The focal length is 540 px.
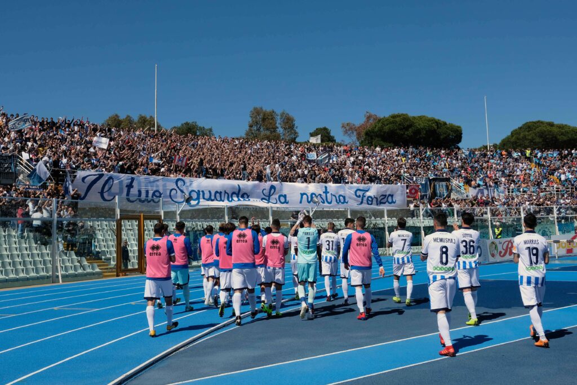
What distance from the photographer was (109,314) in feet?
41.4

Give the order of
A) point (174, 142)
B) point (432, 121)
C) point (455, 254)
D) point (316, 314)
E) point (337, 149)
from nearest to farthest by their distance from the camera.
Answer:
1. point (455, 254)
2. point (316, 314)
3. point (174, 142)
4. point (337, 149)
5. point (432, 121)

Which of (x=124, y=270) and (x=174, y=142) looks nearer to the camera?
(x=124, y=270)

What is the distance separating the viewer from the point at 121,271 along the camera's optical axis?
22.2 meters

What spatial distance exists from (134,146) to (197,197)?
4897mm

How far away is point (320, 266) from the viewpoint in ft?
49.5

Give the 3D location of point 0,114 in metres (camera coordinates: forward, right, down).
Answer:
(25.41, -13.46, -3.66)

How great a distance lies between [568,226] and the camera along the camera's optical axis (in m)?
30.1

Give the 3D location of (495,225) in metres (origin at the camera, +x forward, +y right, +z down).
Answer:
(29.20, 11.10, 1.79)

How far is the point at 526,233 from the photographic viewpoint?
29.6 ft

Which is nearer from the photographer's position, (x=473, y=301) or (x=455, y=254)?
(x=455, y=254)

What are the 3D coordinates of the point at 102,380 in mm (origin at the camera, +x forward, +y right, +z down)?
(7027, -2402, 2428)

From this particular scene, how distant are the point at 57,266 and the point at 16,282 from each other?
1621mm

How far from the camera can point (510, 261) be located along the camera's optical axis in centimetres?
2556

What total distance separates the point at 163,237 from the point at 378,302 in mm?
5978

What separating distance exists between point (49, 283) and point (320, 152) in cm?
2335

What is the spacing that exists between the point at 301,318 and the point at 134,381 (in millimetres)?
5031

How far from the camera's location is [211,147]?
34219 millimetres

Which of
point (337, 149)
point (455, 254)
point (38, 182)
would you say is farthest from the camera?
point (337, 149)

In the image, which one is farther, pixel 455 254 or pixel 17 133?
pixel 17 133

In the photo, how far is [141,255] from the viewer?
906 inches

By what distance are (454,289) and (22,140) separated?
71.9ft

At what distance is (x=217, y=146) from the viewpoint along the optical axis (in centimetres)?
3528
